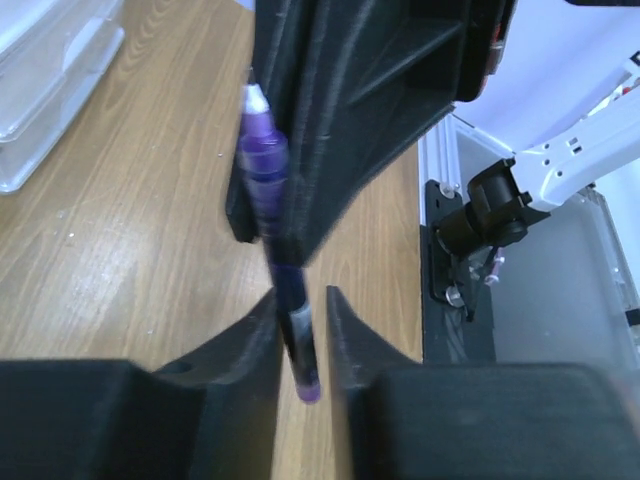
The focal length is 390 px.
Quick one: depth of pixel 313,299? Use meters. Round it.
0.41

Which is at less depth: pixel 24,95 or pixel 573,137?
pixel 24,95

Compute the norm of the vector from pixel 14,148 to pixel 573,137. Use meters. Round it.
0.49

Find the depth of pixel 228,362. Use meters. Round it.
0.08

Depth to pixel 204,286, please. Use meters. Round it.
0.36

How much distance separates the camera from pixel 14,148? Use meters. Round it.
0.29

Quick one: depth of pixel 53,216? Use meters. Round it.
0.32

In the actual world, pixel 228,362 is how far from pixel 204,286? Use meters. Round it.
0.30

